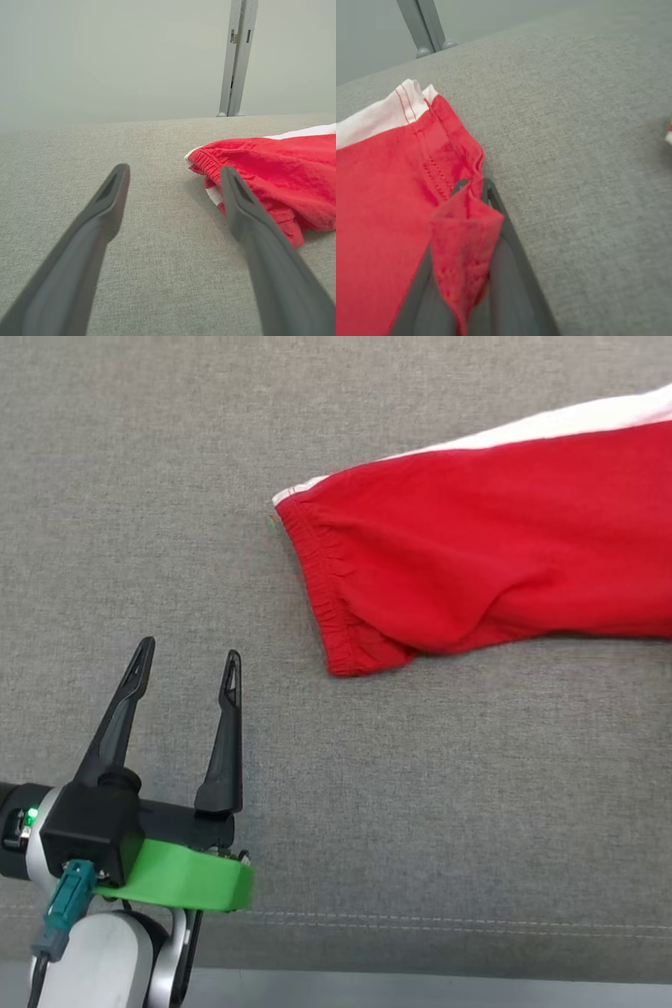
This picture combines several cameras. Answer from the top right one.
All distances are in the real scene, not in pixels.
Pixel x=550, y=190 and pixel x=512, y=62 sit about 13 cm from each other.
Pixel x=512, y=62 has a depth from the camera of 19 cm.
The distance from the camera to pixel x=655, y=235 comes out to 10 cm.
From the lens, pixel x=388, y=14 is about 45 cm away.
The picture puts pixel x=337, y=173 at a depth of 13 cm.
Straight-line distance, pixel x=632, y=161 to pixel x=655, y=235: 4 cm.
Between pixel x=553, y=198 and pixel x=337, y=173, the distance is 13 cm.
